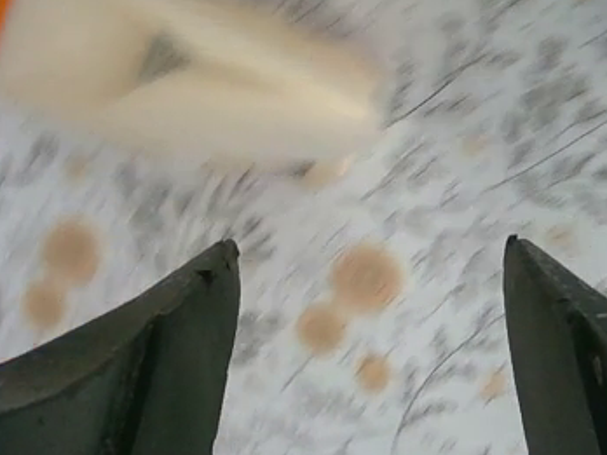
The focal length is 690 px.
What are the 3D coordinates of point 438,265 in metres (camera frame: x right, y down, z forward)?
(0.074, 0.021, 0.372)

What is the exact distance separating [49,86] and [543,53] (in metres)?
0.23

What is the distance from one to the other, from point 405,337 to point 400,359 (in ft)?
0.04

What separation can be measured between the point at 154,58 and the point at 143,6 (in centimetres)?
2.5

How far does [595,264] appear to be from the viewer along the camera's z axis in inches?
13.69

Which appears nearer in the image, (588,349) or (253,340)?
(588,349)

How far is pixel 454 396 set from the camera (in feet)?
1.26

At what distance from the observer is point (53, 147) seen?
0.42m

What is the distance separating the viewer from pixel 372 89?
0.33m

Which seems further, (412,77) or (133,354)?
(412,77)

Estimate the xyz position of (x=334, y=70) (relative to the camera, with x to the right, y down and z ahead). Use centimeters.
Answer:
(1.4, -7.3, 31.3)

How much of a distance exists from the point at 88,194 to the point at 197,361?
0.33 meters

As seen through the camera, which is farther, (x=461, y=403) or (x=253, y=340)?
(x=253, y=340)

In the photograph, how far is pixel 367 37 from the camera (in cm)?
35.8

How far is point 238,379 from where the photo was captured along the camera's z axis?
420mm

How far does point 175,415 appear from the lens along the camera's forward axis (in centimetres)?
10.6

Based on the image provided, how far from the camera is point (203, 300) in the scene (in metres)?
0.12
